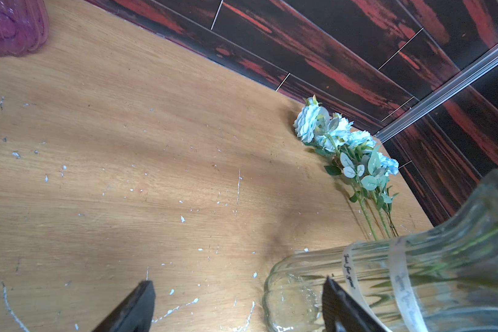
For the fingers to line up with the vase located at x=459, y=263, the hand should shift 13 centimetres right.
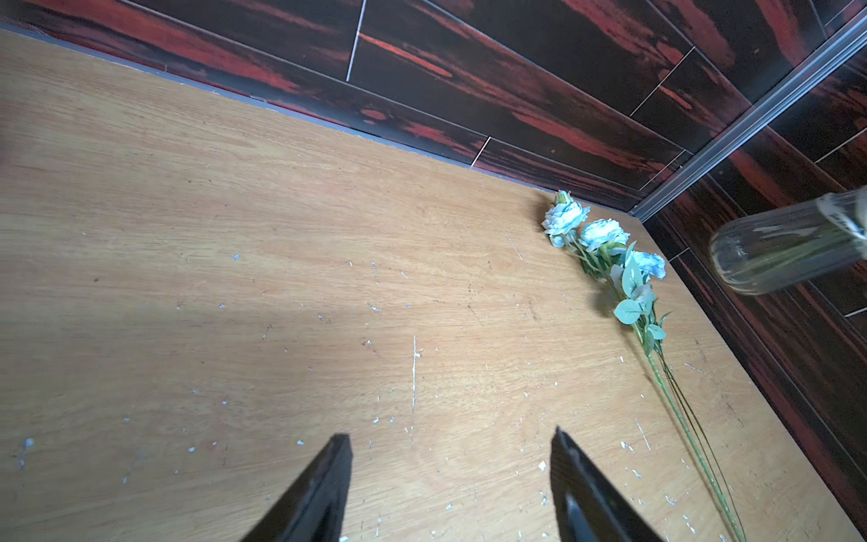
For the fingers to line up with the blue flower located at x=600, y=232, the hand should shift 23 centimetres right.
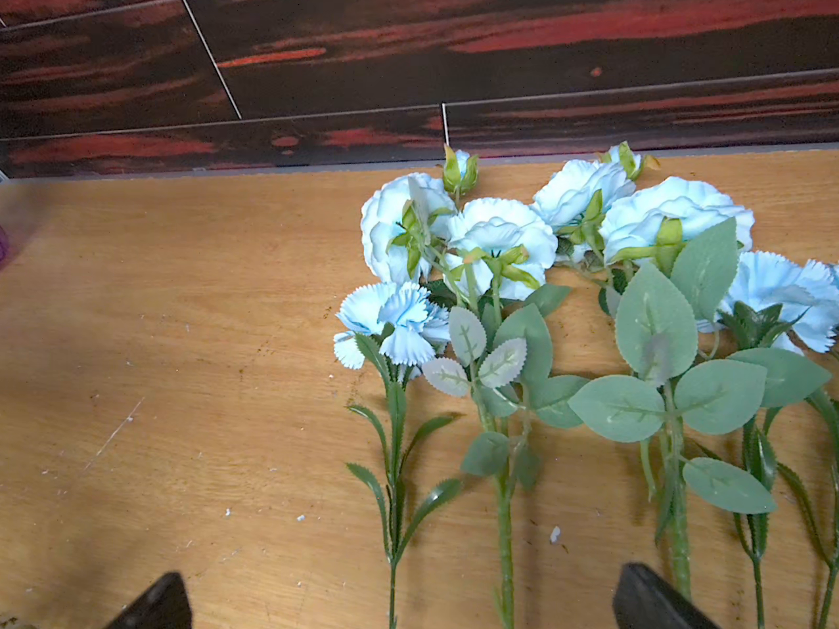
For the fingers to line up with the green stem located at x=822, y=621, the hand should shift 18 centimetres right.
